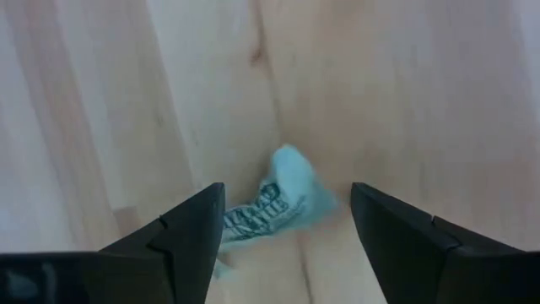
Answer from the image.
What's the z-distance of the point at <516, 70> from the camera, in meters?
The camera is 0.098 m from the point at <516, 70>.

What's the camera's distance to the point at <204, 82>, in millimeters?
The point at <204, 82> sits about 117 mm away.

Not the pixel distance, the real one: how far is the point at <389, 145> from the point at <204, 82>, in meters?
Close to 0.080 m.

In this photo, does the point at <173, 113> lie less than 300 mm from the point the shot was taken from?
yes

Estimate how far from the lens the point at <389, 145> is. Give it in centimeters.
10.7 cm or so.

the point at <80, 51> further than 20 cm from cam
no

